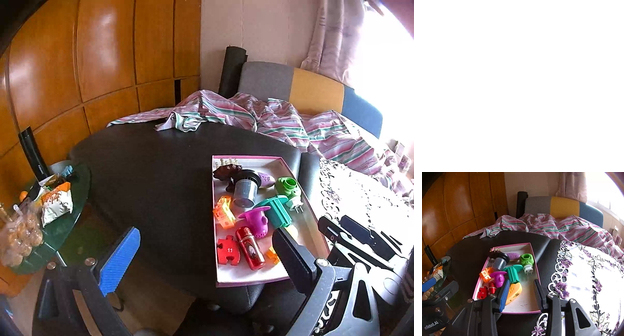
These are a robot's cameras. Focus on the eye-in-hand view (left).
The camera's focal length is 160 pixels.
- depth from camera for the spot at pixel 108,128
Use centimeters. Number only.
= 68.5
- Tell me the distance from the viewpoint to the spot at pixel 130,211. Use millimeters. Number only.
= 299
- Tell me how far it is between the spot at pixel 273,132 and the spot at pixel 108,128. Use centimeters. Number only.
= 83.0
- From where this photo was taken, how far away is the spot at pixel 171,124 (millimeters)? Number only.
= 609
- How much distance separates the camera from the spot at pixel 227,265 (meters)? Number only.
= 0.214
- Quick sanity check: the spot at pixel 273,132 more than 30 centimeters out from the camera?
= Yes.
